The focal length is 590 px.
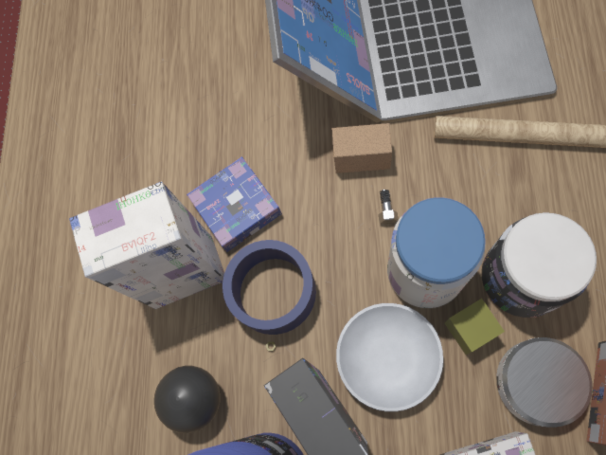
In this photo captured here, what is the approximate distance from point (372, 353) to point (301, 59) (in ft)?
1.022

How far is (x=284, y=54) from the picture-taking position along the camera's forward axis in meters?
0.559

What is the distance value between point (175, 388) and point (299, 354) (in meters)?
0.137

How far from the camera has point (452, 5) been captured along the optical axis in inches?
28.76

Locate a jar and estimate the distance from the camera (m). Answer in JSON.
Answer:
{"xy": [539, 264], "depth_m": 0.544}

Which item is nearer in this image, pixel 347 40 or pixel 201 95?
pixel 347 40

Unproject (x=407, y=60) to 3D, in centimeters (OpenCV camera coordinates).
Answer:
(12.6, -20.2, 71.5)

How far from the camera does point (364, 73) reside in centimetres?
69.2

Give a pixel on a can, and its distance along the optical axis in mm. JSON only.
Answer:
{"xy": [544, 382], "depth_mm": 576}

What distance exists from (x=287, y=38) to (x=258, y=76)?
0.582 feet

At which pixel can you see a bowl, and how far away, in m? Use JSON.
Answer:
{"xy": [389, 356], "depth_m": 0.627}

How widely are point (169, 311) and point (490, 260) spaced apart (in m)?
0.352

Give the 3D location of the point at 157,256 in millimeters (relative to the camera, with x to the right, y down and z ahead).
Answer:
(-128, 25, 521)

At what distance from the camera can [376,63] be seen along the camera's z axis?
0.719 meters

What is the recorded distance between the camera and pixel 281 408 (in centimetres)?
45.5

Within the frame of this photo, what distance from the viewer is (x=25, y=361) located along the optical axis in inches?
26.35

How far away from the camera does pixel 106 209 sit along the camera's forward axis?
51.6cm

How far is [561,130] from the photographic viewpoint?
2.157ft

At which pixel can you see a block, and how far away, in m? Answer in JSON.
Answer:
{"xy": [473, 326], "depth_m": 0.594}

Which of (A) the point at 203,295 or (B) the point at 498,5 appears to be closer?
(A) the point at 203,295

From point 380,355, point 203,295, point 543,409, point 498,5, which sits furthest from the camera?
point 498,5
